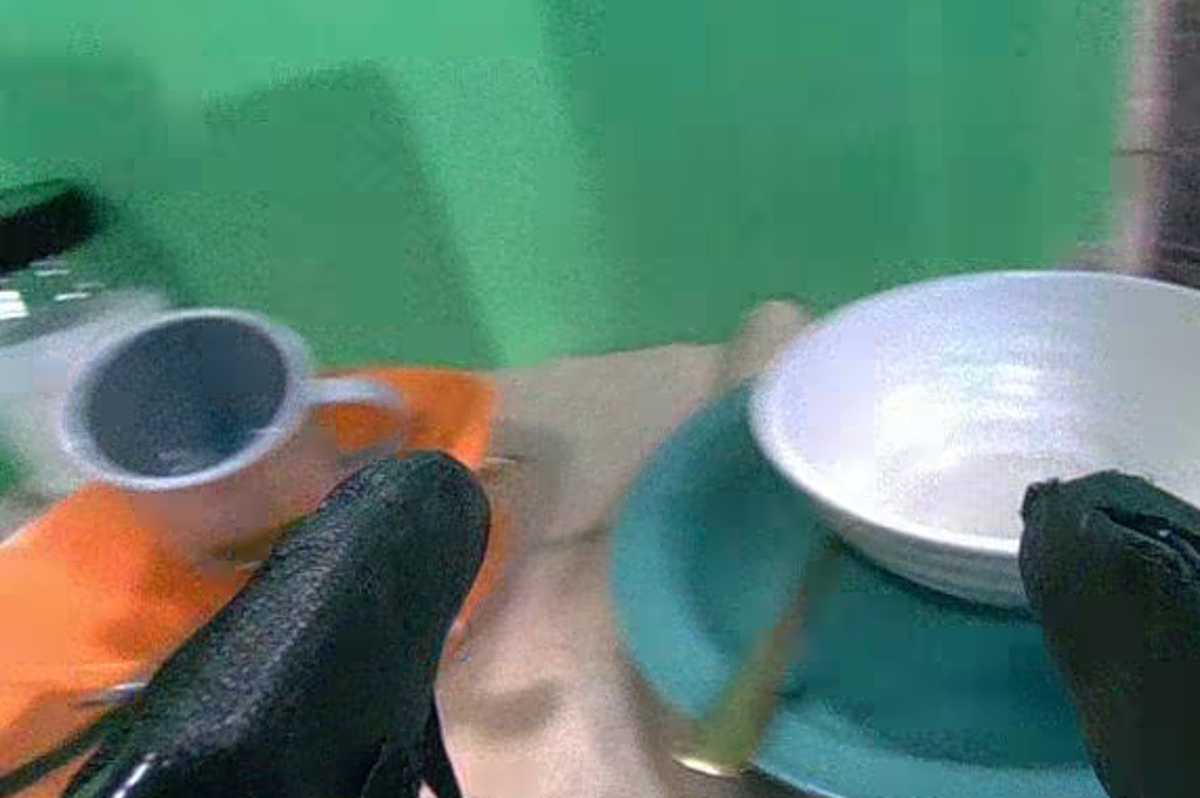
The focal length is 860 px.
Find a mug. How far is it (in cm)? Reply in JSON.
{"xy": [190, 414], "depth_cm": 32.0}
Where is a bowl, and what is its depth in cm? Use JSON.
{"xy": [940, 395], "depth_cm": 30.1}
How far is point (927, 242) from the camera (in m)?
0.40
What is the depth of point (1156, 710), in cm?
7.5
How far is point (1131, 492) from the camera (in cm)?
8.6
